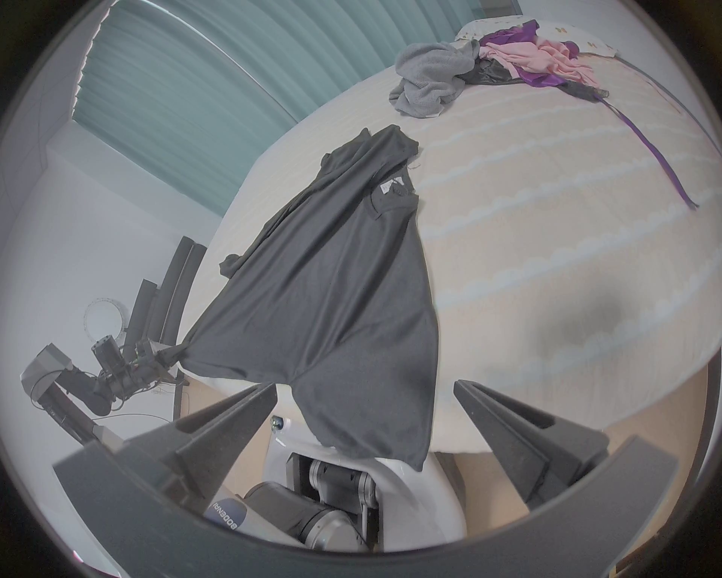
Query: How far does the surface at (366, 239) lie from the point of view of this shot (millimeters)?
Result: Approximately 235 millimeters.
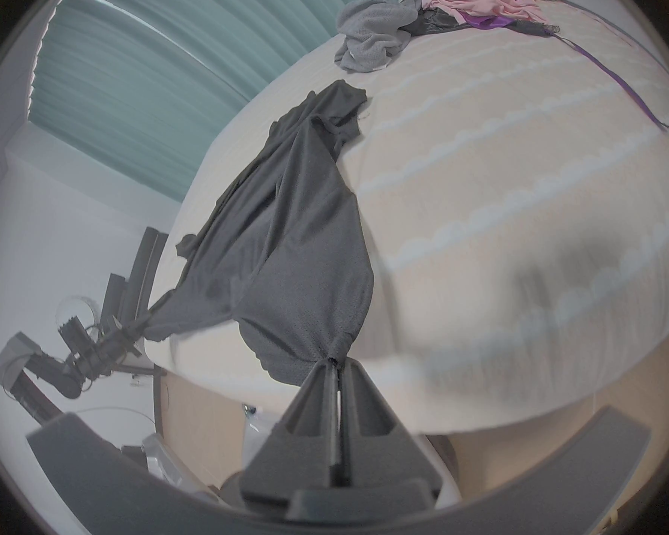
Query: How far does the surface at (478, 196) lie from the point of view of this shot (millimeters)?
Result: Approximately 113 millimeters.
